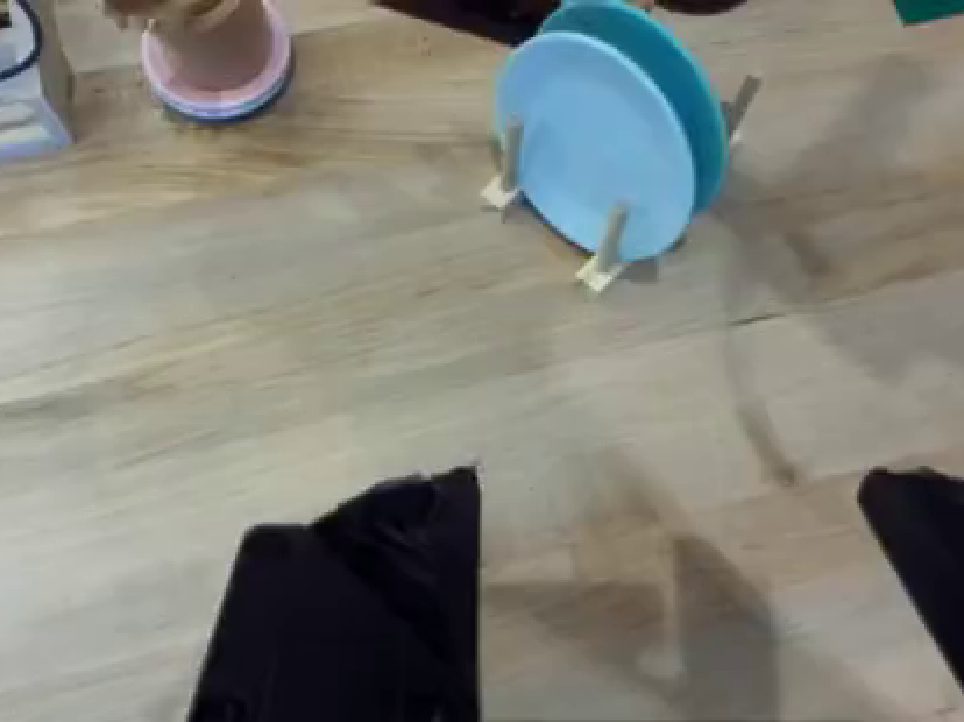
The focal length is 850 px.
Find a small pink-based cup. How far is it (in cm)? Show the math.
Pixel: (220, 59)
Edge pixels: (153, 92), (286, 36)
Size in the image = √((286 − 153)² + (92 − 36)²) = 144 px
True size ≈ 7.8 cm
Distance = focal length × true size ÷ size in the image = 850 × 7.8 ÷ 144 = 46.0 cm
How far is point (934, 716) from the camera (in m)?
0.399
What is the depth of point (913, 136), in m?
0.485
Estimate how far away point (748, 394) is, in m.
0.438
